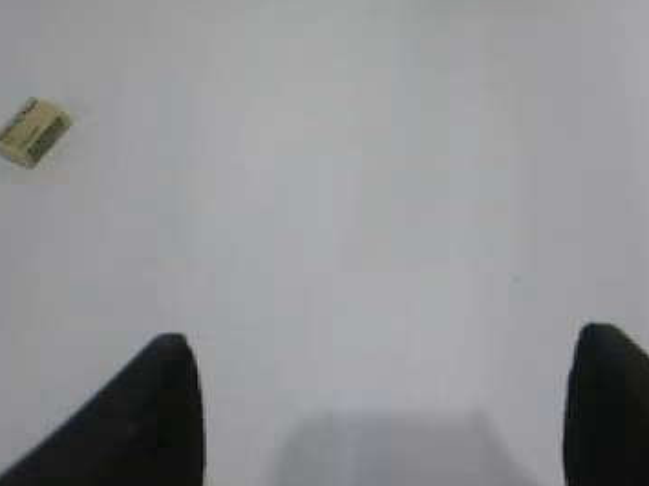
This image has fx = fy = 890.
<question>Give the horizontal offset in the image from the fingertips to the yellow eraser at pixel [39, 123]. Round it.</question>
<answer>16 cm left</answer>
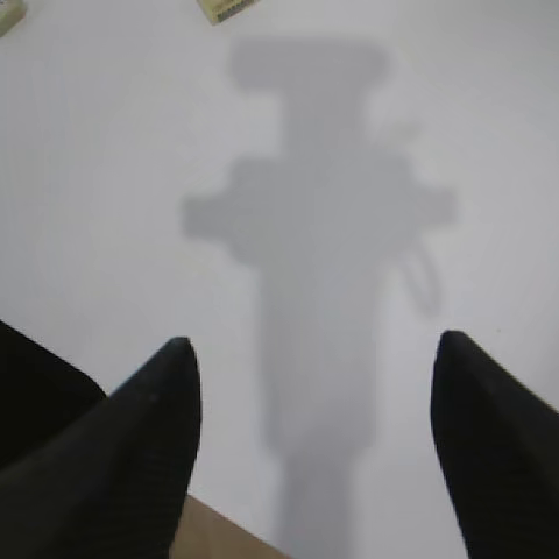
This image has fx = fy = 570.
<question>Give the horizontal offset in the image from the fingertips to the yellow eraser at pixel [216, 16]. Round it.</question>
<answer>5 cm left</answer>
